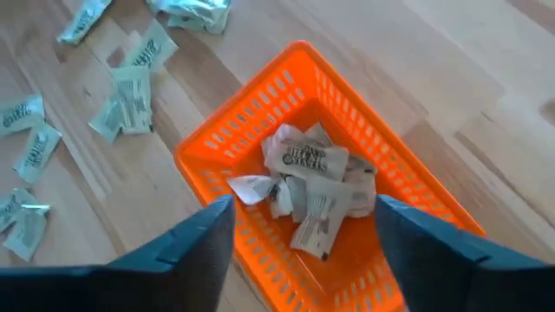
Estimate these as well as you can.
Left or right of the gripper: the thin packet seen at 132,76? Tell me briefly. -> Easy: left.
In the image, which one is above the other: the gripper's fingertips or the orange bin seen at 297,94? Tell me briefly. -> In the image, the orange bin seen at 297,94 is above the gripper's fingertips.
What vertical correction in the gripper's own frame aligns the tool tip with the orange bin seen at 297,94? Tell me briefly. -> It's 25 millimetres up in the gripper's frame.
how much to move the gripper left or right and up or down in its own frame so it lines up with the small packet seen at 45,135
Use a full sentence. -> It's 260 millimetres left and 26 millimetres down in the gripper's frame.
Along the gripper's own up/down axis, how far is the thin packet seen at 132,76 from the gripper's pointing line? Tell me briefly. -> A correction of 35 millimetres up.
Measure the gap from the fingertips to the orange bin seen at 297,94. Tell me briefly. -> My estimate: 121 millimetres.
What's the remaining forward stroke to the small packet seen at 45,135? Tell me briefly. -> That'd be 187 millimetres.
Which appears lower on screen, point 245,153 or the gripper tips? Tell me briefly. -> The gripper tips are lower in the image.
